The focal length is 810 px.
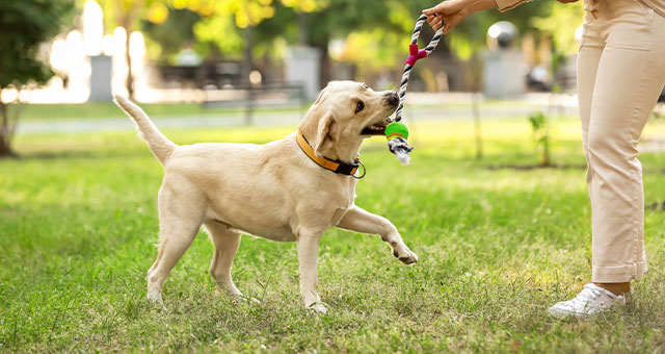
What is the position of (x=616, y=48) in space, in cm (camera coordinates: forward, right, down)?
(396, 139, -63)

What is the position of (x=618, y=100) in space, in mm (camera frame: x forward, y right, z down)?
(3969, 1408, -376)

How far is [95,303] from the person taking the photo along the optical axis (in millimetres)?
4730

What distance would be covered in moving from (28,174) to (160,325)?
8.24 meters

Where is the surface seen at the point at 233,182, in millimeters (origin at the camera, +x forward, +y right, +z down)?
(4578, -563, 32)

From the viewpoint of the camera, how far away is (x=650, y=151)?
39.5ft

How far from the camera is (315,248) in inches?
173

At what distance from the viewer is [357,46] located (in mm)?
61969

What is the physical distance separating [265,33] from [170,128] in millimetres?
24454

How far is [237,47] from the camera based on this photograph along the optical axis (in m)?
49.3

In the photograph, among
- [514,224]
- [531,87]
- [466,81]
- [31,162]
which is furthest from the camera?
[531,87]

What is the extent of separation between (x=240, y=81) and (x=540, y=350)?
3291 cm

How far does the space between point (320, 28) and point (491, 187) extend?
103ft

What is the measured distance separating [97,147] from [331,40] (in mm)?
27245

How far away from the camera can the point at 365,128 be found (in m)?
4.31

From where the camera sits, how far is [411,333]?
3.83 meters

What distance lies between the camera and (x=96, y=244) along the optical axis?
659 cm

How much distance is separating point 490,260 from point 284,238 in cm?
157

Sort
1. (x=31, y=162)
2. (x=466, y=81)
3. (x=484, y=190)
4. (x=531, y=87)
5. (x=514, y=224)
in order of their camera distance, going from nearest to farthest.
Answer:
1. (x=514, y=224)
2. (x=484, y=190)
3. (x=31, y=162)
4. (x=466, y=81)
5. (x=531, y=87)

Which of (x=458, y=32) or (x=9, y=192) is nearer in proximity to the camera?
(x=9, y=192)

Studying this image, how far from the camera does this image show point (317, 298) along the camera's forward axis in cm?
439

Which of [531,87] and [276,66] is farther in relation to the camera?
[276,66]

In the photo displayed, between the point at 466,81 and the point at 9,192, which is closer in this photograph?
the point at 9,192
